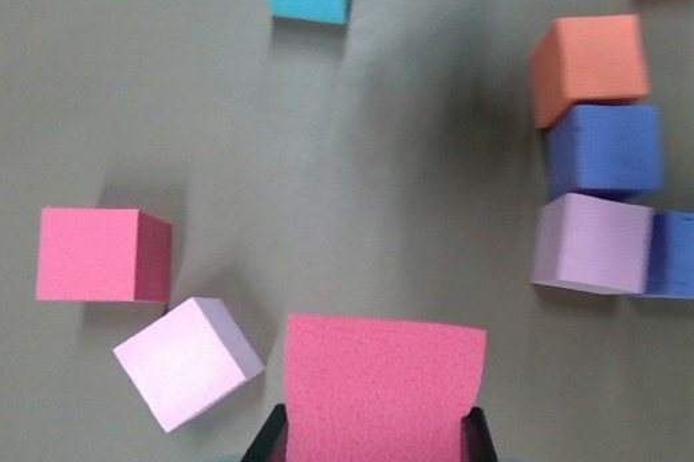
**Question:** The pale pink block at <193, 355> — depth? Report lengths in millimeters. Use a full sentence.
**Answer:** Seen from the camera, the pale pink block at <193, 355> lies at a depth of 329 millimeters.

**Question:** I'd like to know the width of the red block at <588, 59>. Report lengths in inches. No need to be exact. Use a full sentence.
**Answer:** A gripper closing on the red block at <588, 59> needs an opening of about 3 inches.

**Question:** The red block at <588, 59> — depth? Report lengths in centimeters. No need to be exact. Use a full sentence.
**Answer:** The red block at <588, 59> has a depth from the camera of 36 centimeters.

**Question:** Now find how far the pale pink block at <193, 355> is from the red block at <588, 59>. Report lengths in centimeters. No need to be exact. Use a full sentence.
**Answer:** In the real scene, the red block at <588, 59> and the pale pink block at <193, 355> are separated by 33 centimeters, point to point.

